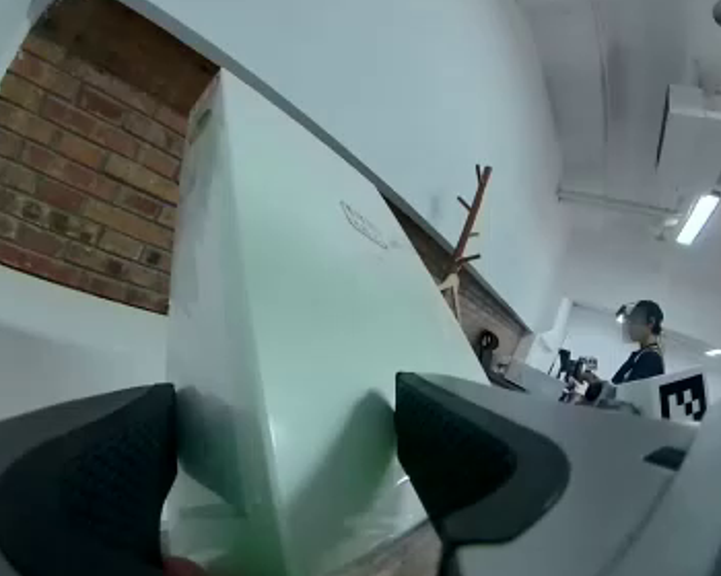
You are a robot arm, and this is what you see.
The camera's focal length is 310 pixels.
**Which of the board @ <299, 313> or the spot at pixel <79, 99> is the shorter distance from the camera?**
That's the board @ <299, 313>.

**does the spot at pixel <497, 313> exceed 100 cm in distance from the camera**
Yes

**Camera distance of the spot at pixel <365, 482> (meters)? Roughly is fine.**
Around 0.08 m.

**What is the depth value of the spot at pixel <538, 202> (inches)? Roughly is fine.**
About 103 in from the camera.

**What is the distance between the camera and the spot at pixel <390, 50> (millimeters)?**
That's 840 mm.

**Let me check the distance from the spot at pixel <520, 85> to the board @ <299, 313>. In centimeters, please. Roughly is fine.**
That's roughly 231 cm.

